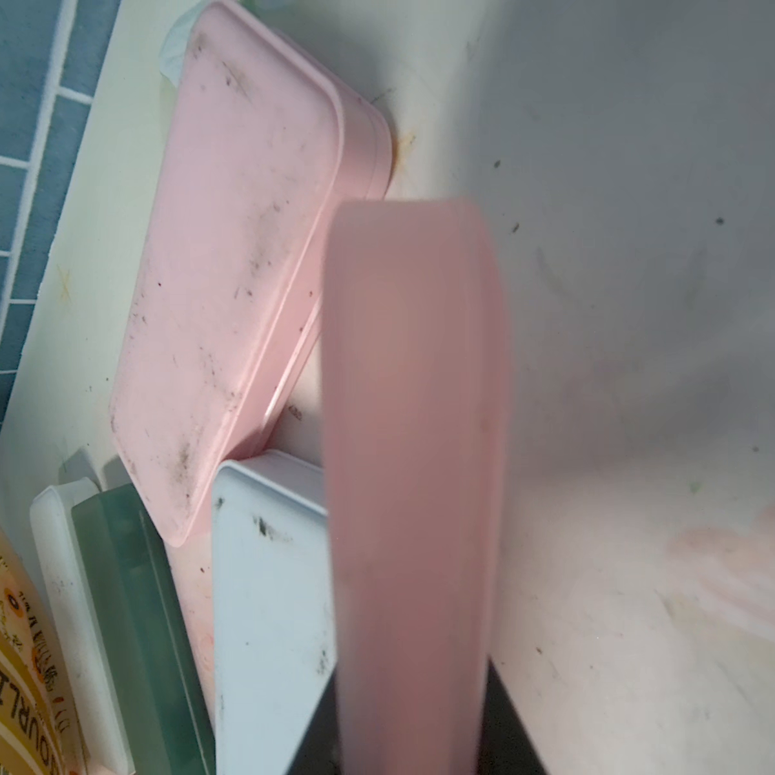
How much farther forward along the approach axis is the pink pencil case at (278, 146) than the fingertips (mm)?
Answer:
Along where the gripper points, the separation between its tips and the pink pencil case at (278, 146) is 88 millimetres.
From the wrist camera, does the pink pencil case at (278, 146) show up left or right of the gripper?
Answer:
To bring the tool in line with the pink pencil case at (278, 146), nudge it left.
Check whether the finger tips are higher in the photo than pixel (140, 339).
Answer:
No.
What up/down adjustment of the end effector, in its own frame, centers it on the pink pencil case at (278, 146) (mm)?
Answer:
In the gripper's frame, the pink pencil case at (278, 146)'s up/down displacement from the approach line is 93 millimetres up.
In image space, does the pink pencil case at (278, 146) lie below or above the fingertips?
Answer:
In the picture, the pink pencil case at (278, 146) is above the fingertips.
